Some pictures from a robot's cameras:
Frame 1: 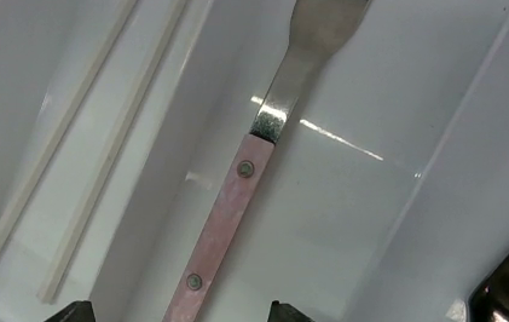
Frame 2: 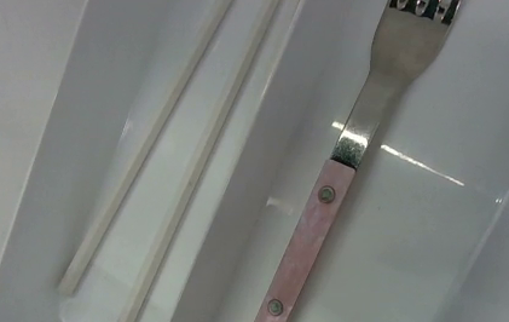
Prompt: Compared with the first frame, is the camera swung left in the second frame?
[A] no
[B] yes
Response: [B] yes

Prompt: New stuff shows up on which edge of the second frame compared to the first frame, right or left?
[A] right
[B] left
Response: [B] left

